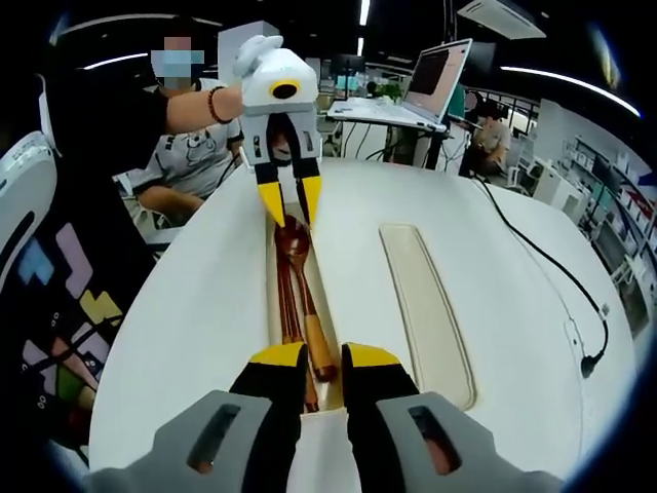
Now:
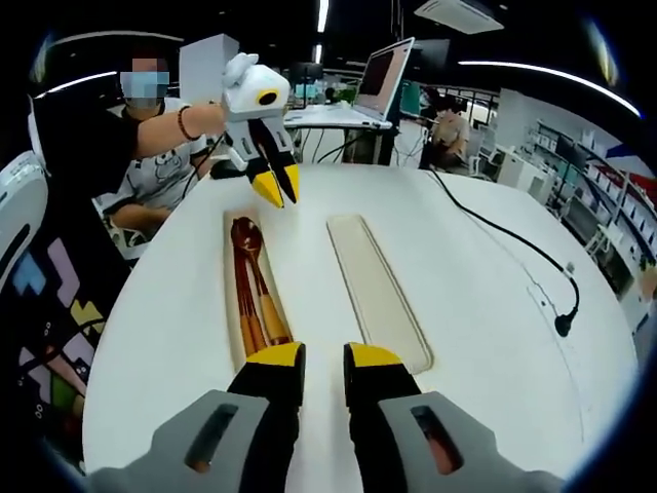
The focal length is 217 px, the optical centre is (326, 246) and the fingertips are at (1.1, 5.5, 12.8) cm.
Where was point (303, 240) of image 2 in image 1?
[354, 246]
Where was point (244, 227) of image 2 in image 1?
[290, 227]
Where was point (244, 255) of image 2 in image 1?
[289, 262]
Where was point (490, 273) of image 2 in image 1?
[532, 302]
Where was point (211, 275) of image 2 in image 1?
[245, 278]
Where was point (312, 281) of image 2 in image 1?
[365, 299]
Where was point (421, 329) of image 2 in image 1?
[468, 358]
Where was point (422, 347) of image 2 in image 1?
[467, 381]
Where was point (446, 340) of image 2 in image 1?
[490, 370]
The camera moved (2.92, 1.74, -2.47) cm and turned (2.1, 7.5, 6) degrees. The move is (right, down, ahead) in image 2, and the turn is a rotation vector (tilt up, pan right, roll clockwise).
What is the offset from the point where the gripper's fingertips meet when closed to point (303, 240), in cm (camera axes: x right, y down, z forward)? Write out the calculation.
Same point in image 1: (354, 246)
Lens distortion: small
Corrected for the turn = (354, 246) rotated by (-2.1, -7.5, -6) degrees = (326, 252)
Parallax in x = 326 - 303 = 23 px
Pixels from centre = 326 - 326 = 0 px
Depth = (focal length × move right - pixels from centre × move ahead) / parallax = (217 × 2.92 - 0 × (-2.47)) / 23 = (633.64 - 0) / 23 = 633.64 / 23 = 27.5 cm
Right of the camera = (x - centre x) × depth / focal length = (303 - 326) × 27.5 / 217 = -2.9 cm
Down from the camera = (y - centre y) × depth / focal length = (240 - 246) × 27.5 / 217 = -0.8 cm
Offset = (right, down, depth) - fingertips = (-2.9, -0.8, 27.5) - (1.1, 5.5, 12.8) = (-4.0, -6.3, 14.7) cm
Would closing now pinch that exact spot? no
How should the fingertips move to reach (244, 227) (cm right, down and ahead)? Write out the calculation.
Same point in image 1: (290, 227)
Lens distortion: too large to triangulate
Estimated depth ≈ 26.1 cm
Right of the camera ≈ -10.3 cm
Down from the camera ≈ -2.4 cm
Offset = (right, down, depth) - fingertips = (-10.3, -2.4, 26.1) - (1.1, 5.5, 12.8) = (-11.4, -7.9, 13.3) cm
Would closing now pinch that exact spot? no
